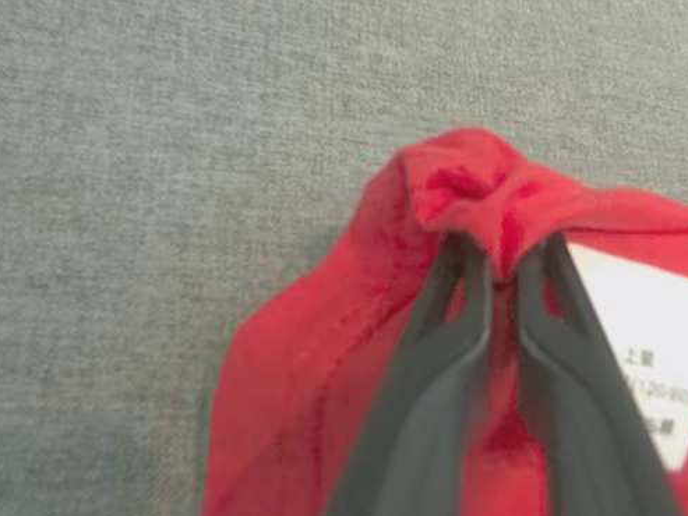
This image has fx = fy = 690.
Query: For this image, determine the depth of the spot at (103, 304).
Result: 5.2 inches
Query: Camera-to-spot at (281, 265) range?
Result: 5.5 inches
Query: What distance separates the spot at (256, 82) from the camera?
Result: 5.9 inches
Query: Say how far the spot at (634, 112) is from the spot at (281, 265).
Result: 4.1 inches
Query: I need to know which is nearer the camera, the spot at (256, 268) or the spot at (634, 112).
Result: The spot at (256, 268)
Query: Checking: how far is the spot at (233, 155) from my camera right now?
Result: 5.6 inches
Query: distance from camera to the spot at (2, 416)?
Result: 4.9 inches
